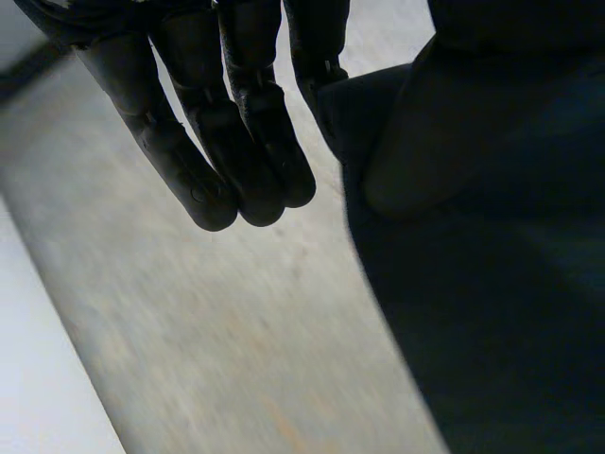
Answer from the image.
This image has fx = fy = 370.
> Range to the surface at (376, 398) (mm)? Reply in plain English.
Estimated at 563 mm.
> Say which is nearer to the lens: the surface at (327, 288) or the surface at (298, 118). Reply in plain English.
The surface at (327, 288) is closest.
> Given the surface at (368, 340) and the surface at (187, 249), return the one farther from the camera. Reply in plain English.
Farther: the surface at (187, 249)
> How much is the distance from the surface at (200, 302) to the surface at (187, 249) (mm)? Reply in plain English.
Somewhere around 117 mm.
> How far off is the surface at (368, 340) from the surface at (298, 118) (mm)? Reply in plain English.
About 479 mm apart.
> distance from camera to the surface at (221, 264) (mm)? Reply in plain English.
Roughly 718 mm.
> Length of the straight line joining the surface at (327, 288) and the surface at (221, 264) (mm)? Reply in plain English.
215 mm or so.
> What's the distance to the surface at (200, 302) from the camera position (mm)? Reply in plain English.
Its depth is about 699 mm.
